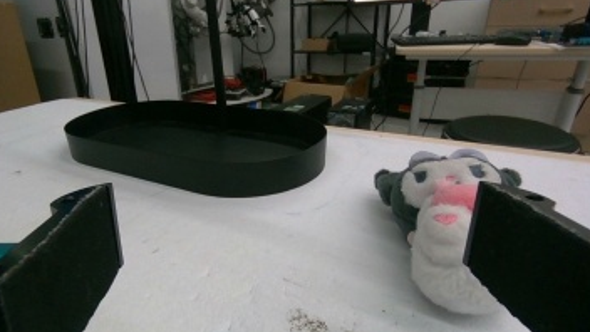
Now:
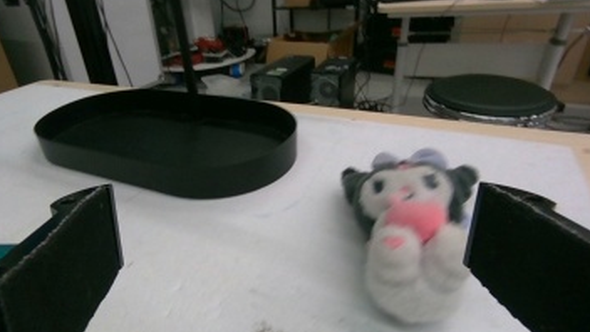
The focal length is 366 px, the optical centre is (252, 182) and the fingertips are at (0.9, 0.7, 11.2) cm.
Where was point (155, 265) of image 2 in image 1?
[181, 252]
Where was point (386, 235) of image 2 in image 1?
[436, 213]
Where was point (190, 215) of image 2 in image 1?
[217, 210]
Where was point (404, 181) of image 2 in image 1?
[450, 170]
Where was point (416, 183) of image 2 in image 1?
[463, 171]
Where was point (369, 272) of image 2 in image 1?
[416, 258]
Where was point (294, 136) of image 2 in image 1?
[323, 142]
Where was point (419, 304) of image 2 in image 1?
[474, 289]
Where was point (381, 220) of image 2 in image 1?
[427, 204]
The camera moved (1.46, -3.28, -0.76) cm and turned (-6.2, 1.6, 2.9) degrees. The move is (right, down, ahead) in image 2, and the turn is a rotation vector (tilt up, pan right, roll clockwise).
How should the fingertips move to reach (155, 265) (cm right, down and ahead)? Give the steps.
Match in image 1: (181, 252)
Lens distortion: small
Without the rotation = (181, 252) rotated by (6.2, -1.6, -2.9) degrees = (174, 216)
Shift in y = 216 - 265 = -49 px
Pixels from centre = 216 - 182 = 34 px
Depth = (focal length · move down - pixels from centre · move ahead) / shift = (366 · (-3.28) - 34 · (-0.76)) / (-49) = (-1200.48 - (-25.84)) / (-49) = -1174.64 / (-49) = 24.0 cm
Right of the camera = (x - centre x) · depth / focal length = (155 - 252) · 24.0 / 366 = -6.4 cm
Down from the camera = (y - centre y) · depth / focal length = (265 - 182) · 24.0 / 366 = 5.4 cm
From the fingertips = (right, down, depth) - fingertips = (-6.4, 5.4, 24.0) - (0.9, 0.7, 11.2) = (-7.3, 4.7, 12.8) cm
Between the fingers? no
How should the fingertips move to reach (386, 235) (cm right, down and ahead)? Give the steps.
Match in image 1: (436, 213)
Lens distortion: small
Without the rotation = (436, 213) rotated by (6.2, -1.6, -2.9) degrees = (423, 164)
Shift in y = 164 - 235 = -71 px
Pixels from centre = 164 - 182 = -18 px
Depth = (focal length · move down - pixels from centre · move ahead) / shift = (366 · (-3.28) - (-18) · (-0.76)) / (-71) = (-1200.48 - 13.68) / (-71) = -1214.16 / (-71) = 17.1 cm
Right of the camera = (x - centre x) · depth / focal length = (386 - 252) · 17.1 / 366 = 6.3 cm
Down from the camera = (y - centre y) · depth / focal length = (235 - 182) · 17.1 / 366 = 2.5 cm
From the fingertips = (right, down, depth) - fingertips = (6.3, 2.5, 17.1) - (0.9, 0.7, 11.2) = (5.4, 1.8, 5.9) cm
Between the fingers? no
